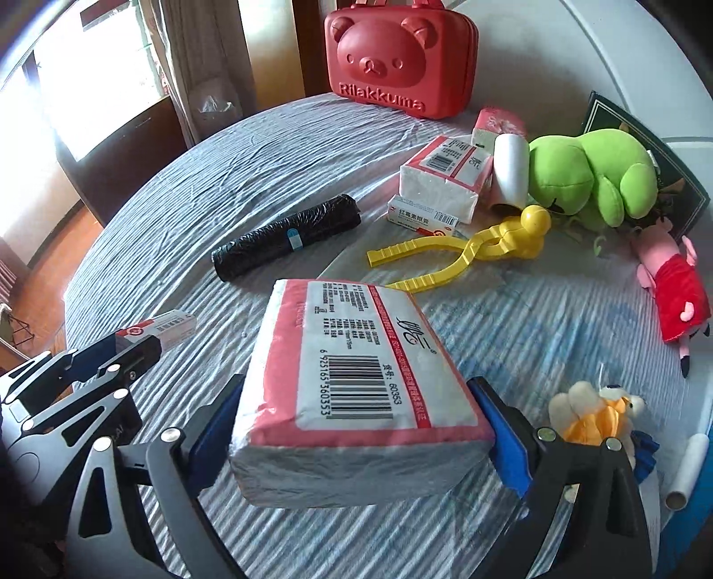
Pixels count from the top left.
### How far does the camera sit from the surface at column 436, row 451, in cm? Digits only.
7.4

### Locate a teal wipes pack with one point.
not in frame

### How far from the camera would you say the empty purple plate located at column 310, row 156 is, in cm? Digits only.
not in this picture

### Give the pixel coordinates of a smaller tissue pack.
column 446, row 178

